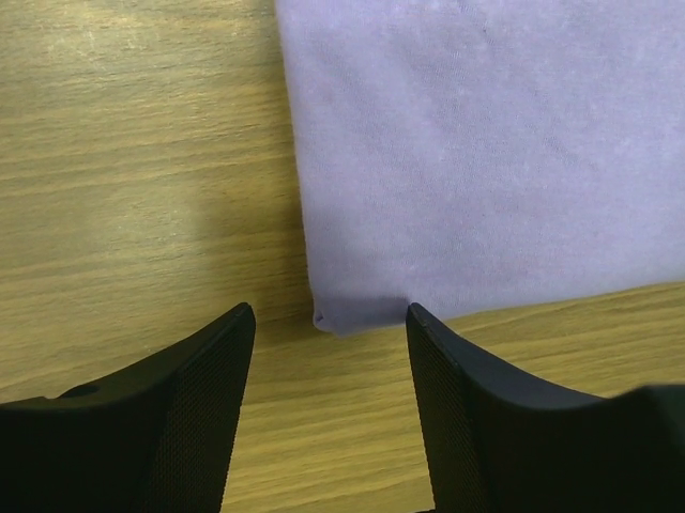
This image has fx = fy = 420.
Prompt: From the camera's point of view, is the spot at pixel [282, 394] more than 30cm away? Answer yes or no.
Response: No.

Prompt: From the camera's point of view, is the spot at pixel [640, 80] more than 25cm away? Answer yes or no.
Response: No.

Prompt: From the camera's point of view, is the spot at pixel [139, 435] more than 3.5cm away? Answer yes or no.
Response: Yes.

